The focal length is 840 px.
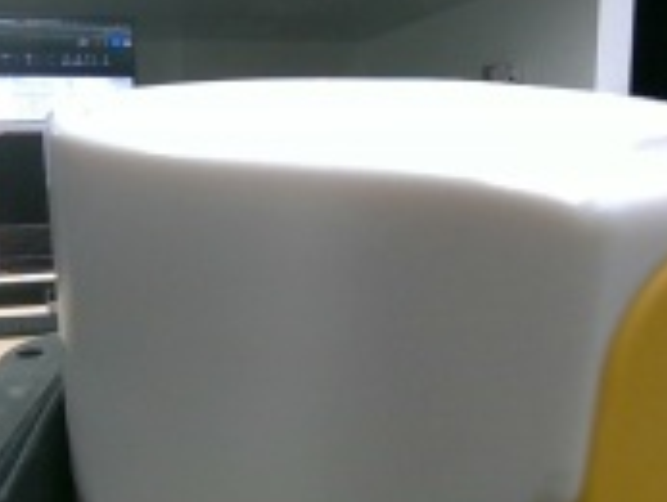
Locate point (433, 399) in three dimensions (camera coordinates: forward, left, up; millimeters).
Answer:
(54, -6, -10)

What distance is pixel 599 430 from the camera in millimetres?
55

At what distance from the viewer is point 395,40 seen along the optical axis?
17.497 ft

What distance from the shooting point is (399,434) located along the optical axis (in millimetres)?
55

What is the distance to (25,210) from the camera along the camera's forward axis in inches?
67.20

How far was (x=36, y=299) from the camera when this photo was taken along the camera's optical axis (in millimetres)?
1762

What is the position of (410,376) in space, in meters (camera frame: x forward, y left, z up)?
(0.054, -0.005, -0.008)

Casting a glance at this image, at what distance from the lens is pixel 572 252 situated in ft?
0.168

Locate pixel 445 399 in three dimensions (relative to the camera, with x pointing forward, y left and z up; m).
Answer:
(0.054, -0.007, -0.010)

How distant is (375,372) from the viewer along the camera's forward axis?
0.178 feet

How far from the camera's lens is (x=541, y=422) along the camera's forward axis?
0.177 ft

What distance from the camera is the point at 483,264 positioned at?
5.2 cm
